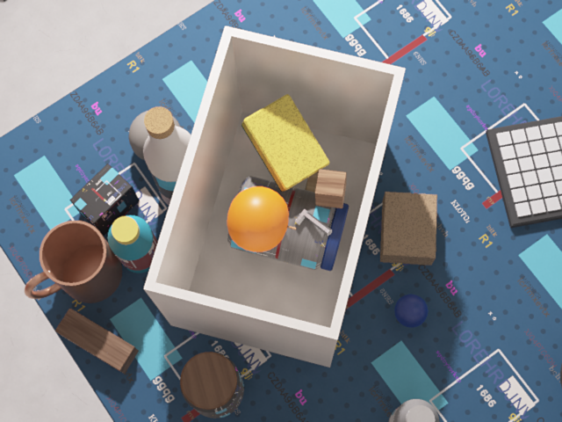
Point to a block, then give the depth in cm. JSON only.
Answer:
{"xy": [97, 340], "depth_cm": 114.1}

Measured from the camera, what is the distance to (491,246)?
1200 mm

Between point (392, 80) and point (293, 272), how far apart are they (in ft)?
0.93

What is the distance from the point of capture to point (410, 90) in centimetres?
126.0

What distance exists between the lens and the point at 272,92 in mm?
1165

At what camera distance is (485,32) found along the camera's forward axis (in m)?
1.28

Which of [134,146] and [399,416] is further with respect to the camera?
[134,146]

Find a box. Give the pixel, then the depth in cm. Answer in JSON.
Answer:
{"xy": [408, 228], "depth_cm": 116.7}

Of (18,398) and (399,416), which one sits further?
(18,398)

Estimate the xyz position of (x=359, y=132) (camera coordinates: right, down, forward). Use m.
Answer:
(0.099, -0.099, 1.213)

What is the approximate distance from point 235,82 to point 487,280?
392mm

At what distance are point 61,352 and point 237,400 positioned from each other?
1.06m

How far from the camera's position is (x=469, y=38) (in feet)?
4.20

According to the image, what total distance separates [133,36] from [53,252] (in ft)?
4.01

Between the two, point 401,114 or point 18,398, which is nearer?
point 401,114

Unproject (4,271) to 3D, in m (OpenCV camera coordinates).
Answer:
(-0.606, 0.132, 2.117)

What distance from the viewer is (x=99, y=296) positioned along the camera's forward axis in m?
1.17

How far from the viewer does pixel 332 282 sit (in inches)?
46.75

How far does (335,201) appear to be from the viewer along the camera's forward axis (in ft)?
3.57
